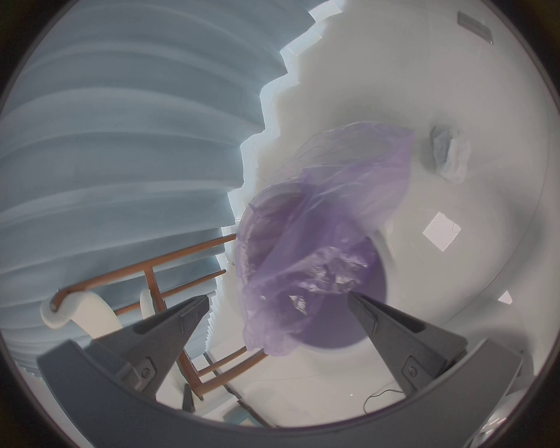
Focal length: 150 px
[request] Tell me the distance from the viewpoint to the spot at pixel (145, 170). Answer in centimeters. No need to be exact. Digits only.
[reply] 28
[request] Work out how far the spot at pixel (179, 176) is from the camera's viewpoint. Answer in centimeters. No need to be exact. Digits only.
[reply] 36
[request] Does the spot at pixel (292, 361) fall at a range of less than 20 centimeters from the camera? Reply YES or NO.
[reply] NO
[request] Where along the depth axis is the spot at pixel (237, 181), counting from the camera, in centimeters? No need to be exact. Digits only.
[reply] 51
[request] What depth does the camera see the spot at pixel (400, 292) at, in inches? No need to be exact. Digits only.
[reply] 11
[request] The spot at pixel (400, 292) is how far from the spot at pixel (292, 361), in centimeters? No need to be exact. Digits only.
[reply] 62
